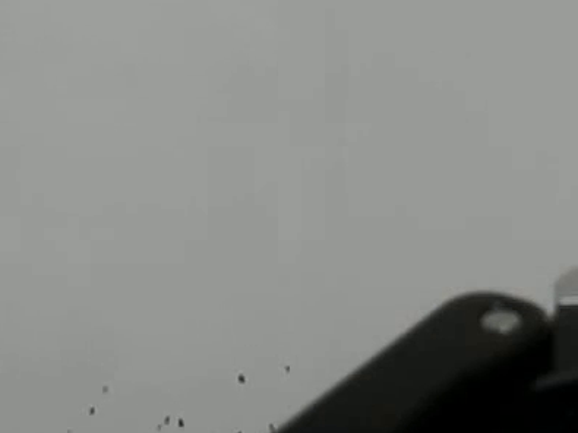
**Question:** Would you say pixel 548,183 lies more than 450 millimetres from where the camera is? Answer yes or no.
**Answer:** No.

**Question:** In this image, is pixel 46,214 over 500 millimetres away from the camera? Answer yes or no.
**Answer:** No.

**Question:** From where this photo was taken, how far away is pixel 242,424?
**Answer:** 276 millimetres.

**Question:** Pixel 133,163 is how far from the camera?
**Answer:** 298 millimetres.

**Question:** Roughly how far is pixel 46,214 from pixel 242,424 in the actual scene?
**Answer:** 79 millimetres.

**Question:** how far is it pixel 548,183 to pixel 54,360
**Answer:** 134 millimetres.

